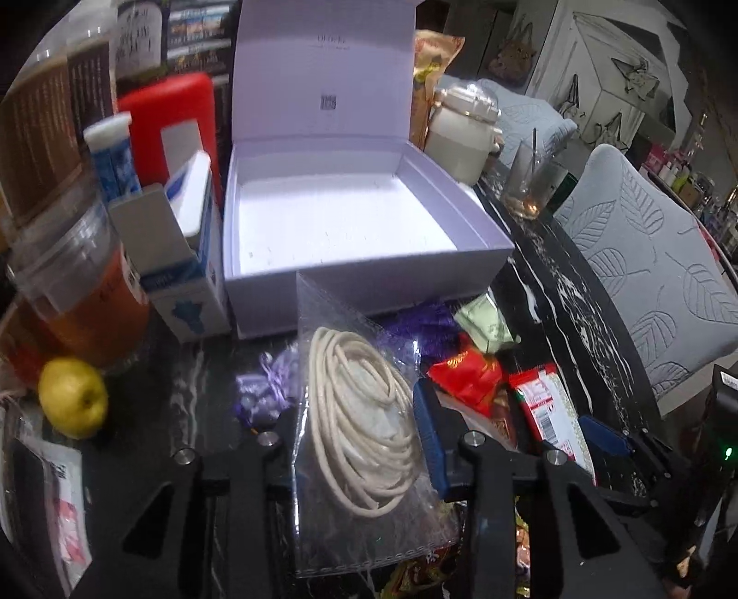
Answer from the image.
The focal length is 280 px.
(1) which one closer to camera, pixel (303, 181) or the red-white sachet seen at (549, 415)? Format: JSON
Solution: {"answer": "red-white sachet seen at (549, 415)"}
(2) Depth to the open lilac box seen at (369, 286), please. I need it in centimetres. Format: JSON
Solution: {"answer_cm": 18.6}
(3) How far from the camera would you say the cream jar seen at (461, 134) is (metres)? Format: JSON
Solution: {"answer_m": 0.302}
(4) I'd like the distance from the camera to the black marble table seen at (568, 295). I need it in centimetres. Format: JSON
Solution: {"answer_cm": 28.7}
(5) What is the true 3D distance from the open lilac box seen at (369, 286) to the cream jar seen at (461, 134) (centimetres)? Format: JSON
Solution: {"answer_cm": 27.2}
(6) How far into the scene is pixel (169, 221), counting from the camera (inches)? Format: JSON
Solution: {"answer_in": 4.0}
